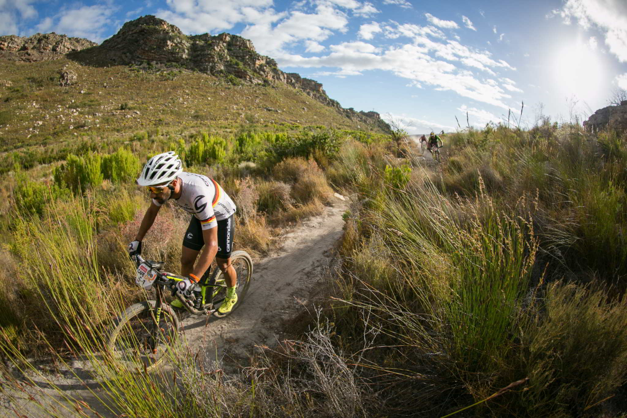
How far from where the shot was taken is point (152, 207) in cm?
295

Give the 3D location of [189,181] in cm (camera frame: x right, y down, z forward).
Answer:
(-125, -27, 289)

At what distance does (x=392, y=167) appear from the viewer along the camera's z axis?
5352 mm

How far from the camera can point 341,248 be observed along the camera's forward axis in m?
4.55

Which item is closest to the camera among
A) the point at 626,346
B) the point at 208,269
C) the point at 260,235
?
the point at 626,346

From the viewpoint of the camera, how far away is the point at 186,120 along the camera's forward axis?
3178 centimetres

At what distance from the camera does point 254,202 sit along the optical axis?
6.79 meters

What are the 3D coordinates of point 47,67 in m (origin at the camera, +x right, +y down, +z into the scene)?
(-42.22, -22.48, 45.66)

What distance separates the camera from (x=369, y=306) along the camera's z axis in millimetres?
2379

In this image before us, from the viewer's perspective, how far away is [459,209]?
350 centimetres

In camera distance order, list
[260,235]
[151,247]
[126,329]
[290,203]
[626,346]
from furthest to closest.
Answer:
[290,203], [260,235], [151,247], [126,329], [626,346]

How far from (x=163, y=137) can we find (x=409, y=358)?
780 inches

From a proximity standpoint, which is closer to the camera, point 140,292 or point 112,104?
point 140,292

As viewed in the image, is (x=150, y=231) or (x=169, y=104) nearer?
(x=150, y=231)

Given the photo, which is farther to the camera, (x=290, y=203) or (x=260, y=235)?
(x=290, y=203)

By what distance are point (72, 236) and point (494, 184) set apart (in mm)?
6602

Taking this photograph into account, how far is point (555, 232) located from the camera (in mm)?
3193

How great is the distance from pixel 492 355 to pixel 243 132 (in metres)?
20.3

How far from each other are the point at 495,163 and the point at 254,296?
18.2ft

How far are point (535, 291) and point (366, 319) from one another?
150cm

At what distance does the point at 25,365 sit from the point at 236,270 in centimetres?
247

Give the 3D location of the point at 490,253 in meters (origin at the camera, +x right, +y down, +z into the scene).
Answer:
(1.39, 0.35, 2.26)

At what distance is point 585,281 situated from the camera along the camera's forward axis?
9.34ft
